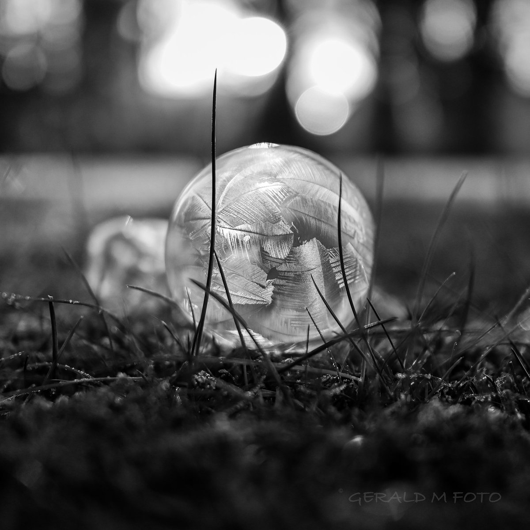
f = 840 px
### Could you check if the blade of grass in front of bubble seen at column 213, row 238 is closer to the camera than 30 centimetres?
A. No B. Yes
B

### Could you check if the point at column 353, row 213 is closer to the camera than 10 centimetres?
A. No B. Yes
A

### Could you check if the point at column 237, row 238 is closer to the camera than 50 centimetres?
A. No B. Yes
B

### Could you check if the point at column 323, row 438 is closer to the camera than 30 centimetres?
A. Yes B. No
A

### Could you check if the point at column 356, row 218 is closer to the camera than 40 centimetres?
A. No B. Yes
B

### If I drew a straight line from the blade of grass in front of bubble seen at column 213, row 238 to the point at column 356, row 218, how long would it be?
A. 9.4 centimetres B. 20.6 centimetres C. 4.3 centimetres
C

